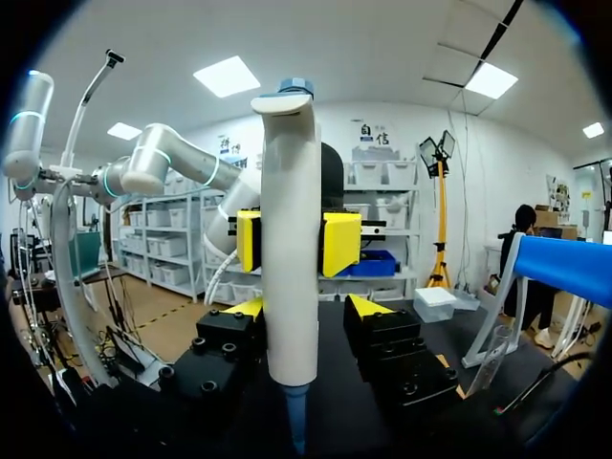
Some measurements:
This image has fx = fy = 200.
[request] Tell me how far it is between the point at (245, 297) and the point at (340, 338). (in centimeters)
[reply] 180.0 cm
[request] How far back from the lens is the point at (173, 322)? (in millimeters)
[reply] 1556 mm
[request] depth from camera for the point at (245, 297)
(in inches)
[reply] 78.1 in
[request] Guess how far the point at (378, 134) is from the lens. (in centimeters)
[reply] 225.1 cm
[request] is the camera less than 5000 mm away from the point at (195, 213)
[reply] yes
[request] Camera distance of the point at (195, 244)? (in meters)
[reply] 2.350 m
